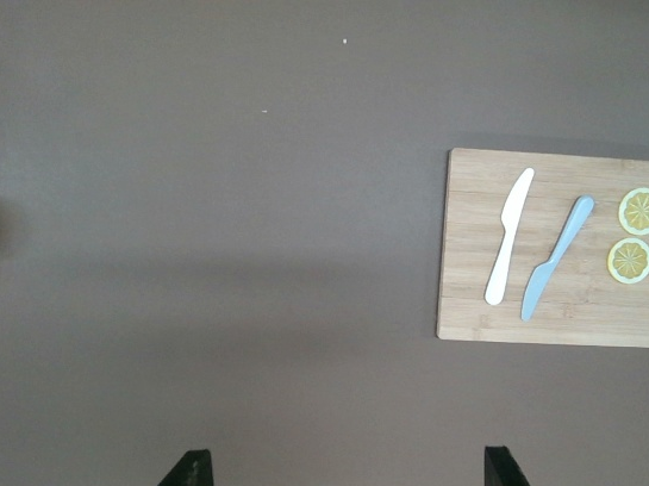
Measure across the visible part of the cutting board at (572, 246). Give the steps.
Actual span ≈ 23.5 cm
Edges: (566, 343), (578, 156)
Span in pixels = √((578 − 566)² + (343 − 156)²) = 187 px
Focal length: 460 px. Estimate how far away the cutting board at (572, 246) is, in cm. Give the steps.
Depth = focal length × actual span / span in pixels = 460 × 23.5 / 187 = 57.8 cm
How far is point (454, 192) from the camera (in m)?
0.56
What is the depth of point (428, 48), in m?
0.55
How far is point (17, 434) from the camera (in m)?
0.59
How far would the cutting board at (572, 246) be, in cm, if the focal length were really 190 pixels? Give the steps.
Depth = focal length × actual span / span in pixels = 190 × 23.5 / 187 = 23.9 cm
